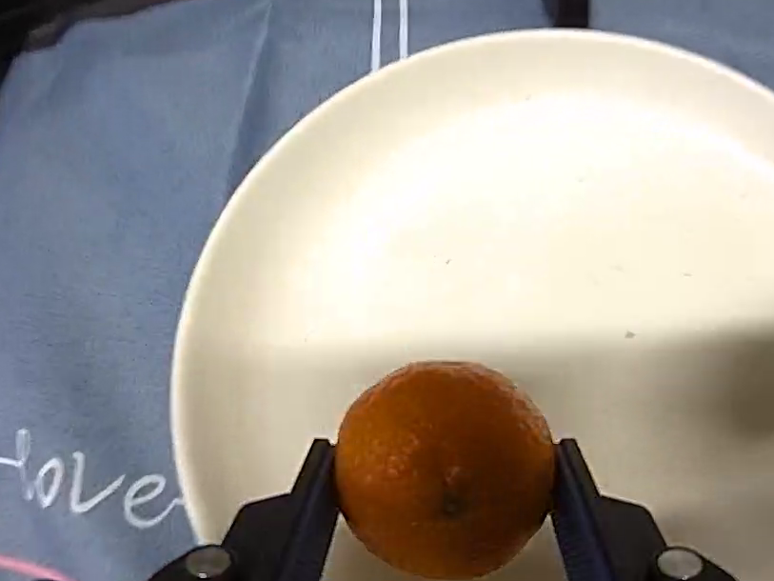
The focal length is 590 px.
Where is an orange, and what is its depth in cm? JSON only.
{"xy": [447, 470], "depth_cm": 9.8}
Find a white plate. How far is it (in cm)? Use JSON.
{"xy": [538, 194], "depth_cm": 20.5}
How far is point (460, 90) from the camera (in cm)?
20.8
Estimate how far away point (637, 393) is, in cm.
17.4
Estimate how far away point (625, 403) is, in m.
0.173
